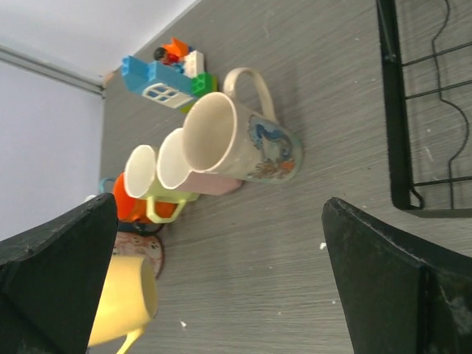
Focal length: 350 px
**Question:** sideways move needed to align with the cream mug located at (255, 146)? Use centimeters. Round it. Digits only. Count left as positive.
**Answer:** -4

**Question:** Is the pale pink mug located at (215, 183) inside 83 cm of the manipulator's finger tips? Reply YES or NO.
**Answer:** YES

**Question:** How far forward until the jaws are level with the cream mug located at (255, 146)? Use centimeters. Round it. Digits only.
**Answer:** 18

